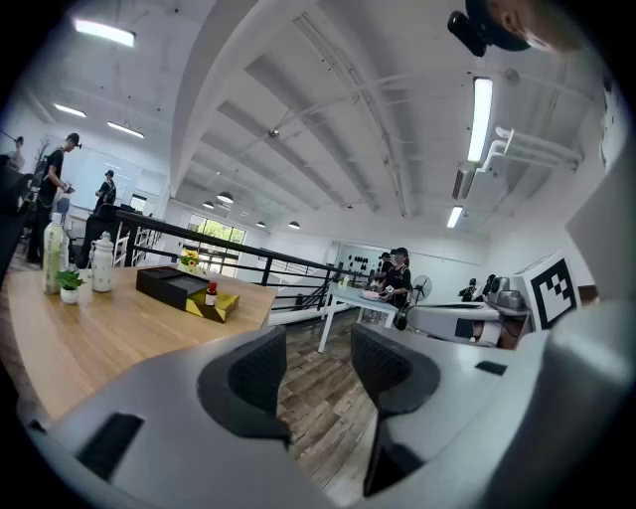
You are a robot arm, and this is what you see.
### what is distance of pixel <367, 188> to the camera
14.9 feet, roughly.

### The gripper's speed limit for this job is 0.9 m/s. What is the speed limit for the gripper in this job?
The gripper's speed limit is 0.9 m/s.

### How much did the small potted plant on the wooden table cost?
Can't tell from the photo

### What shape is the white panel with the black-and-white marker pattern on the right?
It is roughly square, and it looks tilted in this view.

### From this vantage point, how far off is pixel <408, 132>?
Roughly 6.5 feet.

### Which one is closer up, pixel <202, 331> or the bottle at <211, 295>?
Should be pixel <202, 331>.

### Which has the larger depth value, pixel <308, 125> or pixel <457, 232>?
It's pixel <457, 232>.

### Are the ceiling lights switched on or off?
Switched on

